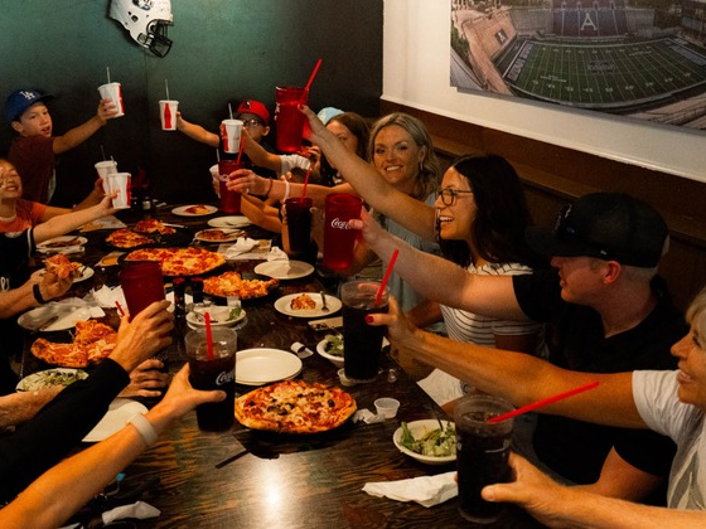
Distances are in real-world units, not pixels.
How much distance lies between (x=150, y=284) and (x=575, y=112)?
252 centimetres

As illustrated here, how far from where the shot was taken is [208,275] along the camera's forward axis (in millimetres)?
3332

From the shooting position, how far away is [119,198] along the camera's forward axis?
3.48 m

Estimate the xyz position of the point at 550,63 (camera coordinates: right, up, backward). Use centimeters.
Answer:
(102, 105, -384)

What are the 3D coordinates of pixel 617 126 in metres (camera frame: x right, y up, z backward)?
(1.25, 0.66, -3.53)

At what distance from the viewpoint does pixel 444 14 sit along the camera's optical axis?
5064 mm

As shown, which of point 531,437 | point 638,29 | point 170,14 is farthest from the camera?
point 170,14

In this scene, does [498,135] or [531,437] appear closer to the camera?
[531,437]

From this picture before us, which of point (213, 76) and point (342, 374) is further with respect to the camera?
point (213, 76)

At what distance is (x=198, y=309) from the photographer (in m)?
2.78

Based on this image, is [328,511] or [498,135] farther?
[498,135]

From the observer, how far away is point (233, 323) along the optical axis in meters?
2.68

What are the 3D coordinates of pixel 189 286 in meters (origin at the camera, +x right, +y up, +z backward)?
(-0.74, -0.10, -3.20)

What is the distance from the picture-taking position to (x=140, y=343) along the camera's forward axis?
188 centimetres

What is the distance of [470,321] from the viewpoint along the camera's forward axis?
2773 millimetres

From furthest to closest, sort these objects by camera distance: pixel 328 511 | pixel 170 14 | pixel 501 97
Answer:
pixel 170 14
pixel 501 97
pixel 328 511

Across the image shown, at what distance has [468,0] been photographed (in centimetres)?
458

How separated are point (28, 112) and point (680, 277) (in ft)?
14.1

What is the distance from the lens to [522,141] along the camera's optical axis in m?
4.23

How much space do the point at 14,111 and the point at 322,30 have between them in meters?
2.52

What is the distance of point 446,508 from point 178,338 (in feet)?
4.29

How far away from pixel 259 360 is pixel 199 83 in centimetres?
391

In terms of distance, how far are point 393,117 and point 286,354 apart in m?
1.55
